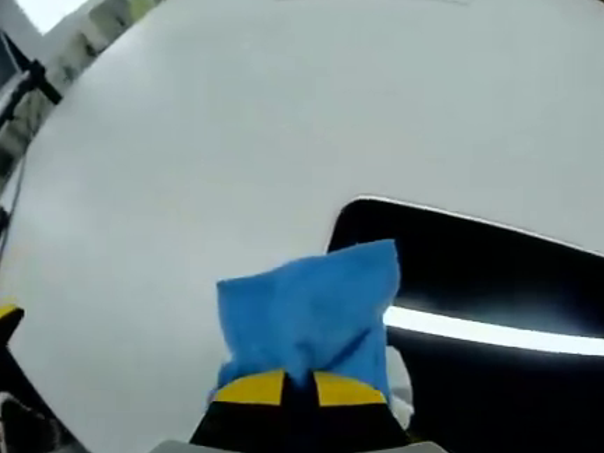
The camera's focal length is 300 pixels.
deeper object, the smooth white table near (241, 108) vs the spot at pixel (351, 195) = smooth white table near (241, 108)
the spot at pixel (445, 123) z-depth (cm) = 18
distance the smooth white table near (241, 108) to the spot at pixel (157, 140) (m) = 0.09
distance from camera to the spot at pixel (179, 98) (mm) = 269
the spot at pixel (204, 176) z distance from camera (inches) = 8
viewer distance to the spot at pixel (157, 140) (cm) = 24
